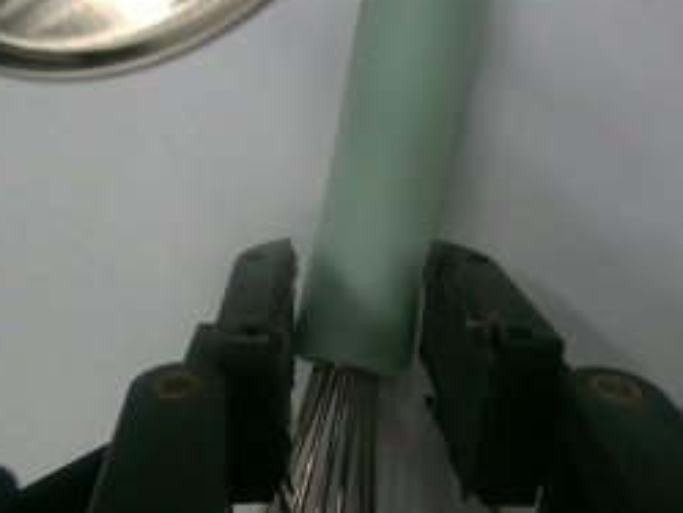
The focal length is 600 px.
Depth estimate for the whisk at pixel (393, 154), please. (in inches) Looking through the camera, the whisk at pixel (393, 154) is about 3.7 in away.
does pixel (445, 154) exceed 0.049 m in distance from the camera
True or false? True
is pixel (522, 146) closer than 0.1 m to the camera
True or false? False
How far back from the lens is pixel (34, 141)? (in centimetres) The camera sees pixel (34, 141) at a depth of 14.2 cm.
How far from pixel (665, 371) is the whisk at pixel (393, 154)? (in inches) The distance from the whisk at pixel (393, 154) to pixel (665, 371) is 2.8 in.
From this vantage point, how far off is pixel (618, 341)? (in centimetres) In this image, the depth of pixel (618, 341) is roughly 12.1 cm.
